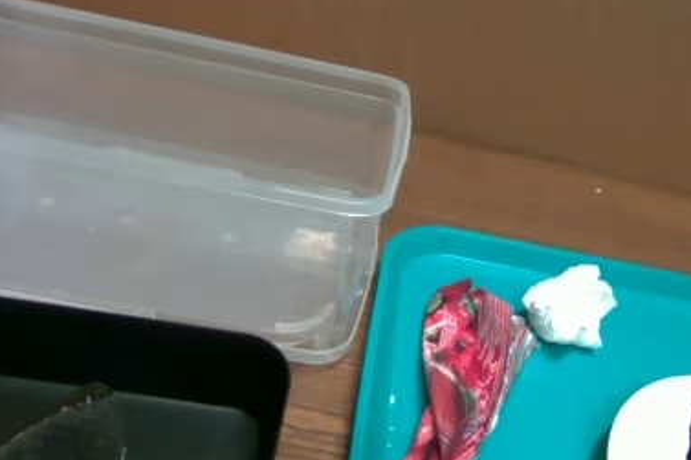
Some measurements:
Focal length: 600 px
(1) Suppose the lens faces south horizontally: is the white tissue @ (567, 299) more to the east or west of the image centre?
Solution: west
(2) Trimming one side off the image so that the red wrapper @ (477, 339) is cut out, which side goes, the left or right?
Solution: right
